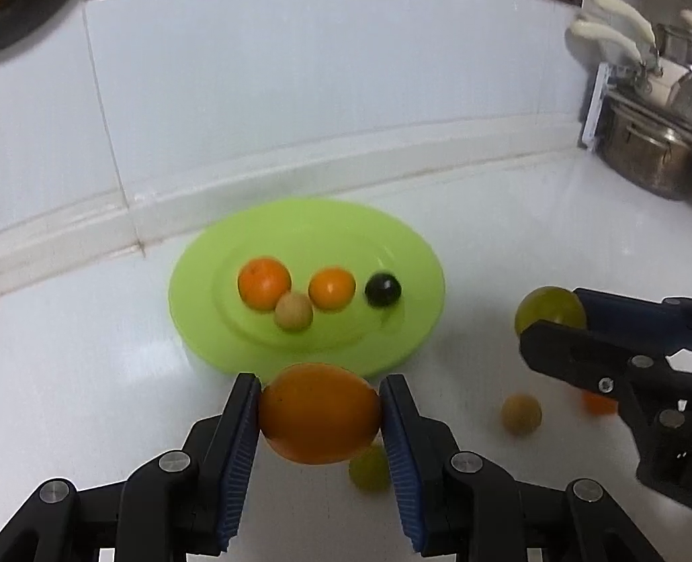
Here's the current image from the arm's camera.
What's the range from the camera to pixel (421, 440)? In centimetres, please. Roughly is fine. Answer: 9 cm.
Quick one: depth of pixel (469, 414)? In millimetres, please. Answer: 256 mm.
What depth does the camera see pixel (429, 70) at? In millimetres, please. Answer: 434 mm.
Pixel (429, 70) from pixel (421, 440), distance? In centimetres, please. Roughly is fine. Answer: 45 cm.
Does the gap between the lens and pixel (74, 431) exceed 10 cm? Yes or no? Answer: Yes.
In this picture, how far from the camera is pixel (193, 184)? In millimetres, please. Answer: 387 mm.
